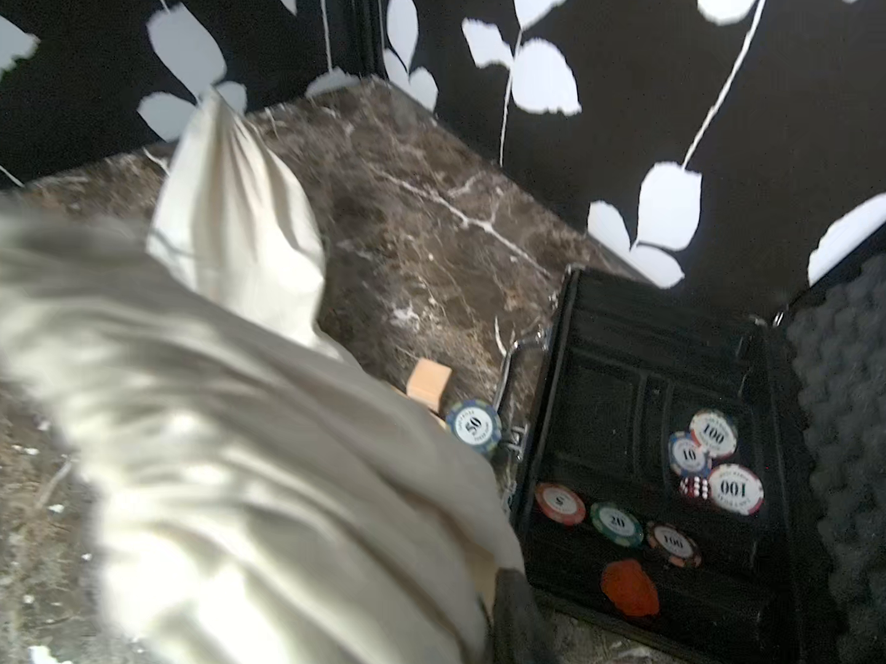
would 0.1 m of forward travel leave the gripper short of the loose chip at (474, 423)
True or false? True
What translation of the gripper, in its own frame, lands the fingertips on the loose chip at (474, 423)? 0.002 m to the right, 0.084 m down and 0.176 m forward
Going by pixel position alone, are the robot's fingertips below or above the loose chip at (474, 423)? Below
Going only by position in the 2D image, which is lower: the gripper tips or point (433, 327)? The gripper tips
